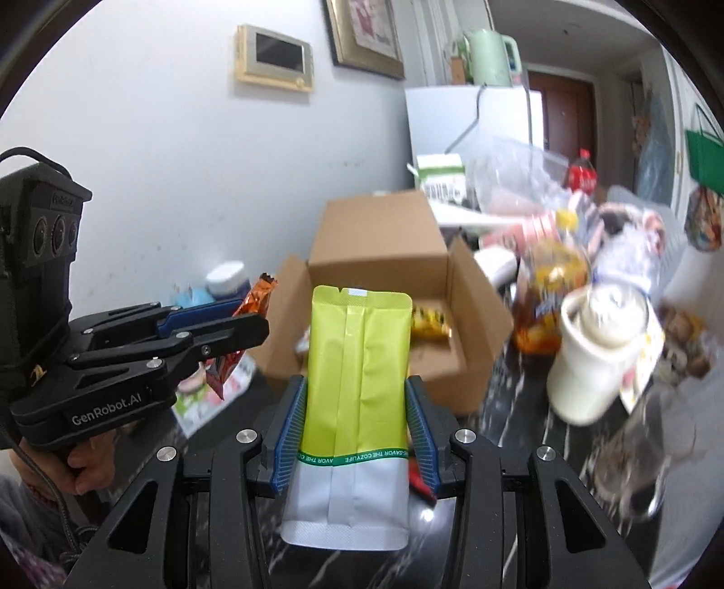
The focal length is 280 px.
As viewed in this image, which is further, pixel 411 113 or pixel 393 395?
pixel 411 113

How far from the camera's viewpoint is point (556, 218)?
25.8 cm

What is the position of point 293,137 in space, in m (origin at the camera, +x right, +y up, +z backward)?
(-0.147, 0.407, -0.558)

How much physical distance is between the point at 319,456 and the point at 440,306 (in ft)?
1.289

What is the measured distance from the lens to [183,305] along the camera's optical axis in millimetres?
379

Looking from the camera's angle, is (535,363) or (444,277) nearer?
(535,363)

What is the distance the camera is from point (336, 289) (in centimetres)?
14.7

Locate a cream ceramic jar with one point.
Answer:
[597,358]

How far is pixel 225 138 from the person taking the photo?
415 millimetres

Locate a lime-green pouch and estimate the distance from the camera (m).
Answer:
(360, 363), 0.123 m

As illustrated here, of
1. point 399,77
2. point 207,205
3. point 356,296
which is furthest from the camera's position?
point 399,77

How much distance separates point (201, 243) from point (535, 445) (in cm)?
58.6

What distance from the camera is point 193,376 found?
14.37 inches

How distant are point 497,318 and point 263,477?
0.849ft

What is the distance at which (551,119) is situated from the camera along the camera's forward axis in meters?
2.198

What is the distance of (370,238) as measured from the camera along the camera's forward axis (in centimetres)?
48.1

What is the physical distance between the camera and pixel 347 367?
0.398 ft

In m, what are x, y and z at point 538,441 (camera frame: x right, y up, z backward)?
(0.204, -0.148, -0.237)

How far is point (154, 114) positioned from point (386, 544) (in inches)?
22.23
